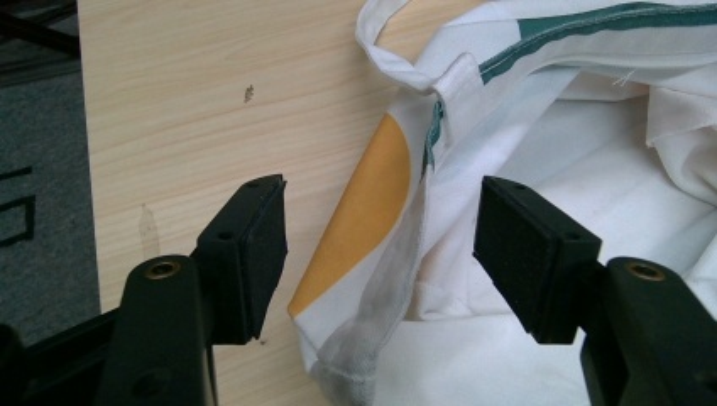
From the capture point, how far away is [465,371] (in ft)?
0.531

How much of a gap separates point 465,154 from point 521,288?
0.104 metres

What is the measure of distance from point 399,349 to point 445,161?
3.46 inches

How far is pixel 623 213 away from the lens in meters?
0.224

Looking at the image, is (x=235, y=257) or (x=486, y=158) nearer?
(x=235, y=257)

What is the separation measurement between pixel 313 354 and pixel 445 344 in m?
0.058

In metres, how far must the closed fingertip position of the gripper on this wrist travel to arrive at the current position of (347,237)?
0.066

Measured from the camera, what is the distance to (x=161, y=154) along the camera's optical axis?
9.44 inches

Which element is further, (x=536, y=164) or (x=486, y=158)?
(x=536, y=164)

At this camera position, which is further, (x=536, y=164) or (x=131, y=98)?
(x=131, y=98)

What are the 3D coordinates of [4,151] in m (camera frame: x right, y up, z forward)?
(-0.895, 0.131, 0.921)

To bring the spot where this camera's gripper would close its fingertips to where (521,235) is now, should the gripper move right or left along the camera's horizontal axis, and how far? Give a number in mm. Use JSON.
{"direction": "right", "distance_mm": 29}

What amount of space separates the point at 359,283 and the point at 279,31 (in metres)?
0.218

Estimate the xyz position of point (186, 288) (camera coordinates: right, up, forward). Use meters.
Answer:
(-0.031, -0.015, 0.066)

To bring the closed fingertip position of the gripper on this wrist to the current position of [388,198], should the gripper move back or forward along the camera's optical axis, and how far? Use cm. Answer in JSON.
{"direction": "forward", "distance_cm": 6.9}

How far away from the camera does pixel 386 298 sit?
0.128m

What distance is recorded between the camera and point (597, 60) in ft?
0.613

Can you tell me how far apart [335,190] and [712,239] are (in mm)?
209

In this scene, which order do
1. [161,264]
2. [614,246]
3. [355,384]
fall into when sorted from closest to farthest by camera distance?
[161,264] < [355,384] < [614,246]

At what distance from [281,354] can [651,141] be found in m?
0.251

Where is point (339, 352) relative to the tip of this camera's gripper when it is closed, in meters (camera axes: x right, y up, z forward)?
(-0.016, -0.043, 0.010)

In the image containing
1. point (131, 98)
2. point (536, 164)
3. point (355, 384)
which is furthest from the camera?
point (131, 98)

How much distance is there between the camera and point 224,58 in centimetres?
27.5

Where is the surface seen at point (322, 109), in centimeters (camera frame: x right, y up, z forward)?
(-2.5, 6.6, 25.6)

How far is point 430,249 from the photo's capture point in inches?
6.94

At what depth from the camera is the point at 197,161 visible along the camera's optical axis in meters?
0.238

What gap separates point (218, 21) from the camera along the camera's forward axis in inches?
11.45
